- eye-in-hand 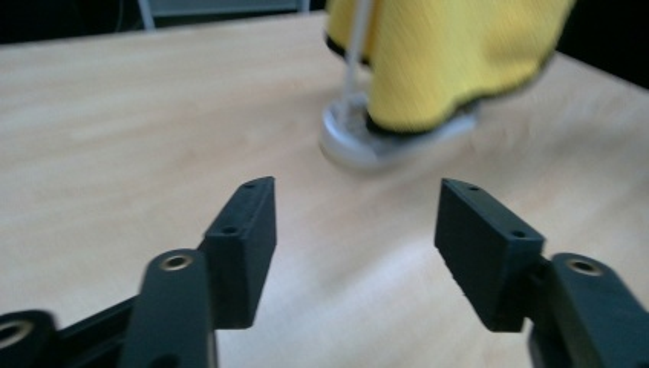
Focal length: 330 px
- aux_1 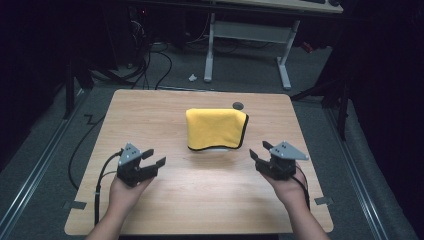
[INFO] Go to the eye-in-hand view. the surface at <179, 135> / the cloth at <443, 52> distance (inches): 8.1
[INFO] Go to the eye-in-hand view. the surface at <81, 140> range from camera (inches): 10.0
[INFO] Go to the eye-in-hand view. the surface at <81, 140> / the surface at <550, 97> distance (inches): 19.3
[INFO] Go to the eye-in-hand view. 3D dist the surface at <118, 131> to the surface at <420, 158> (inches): 9.8
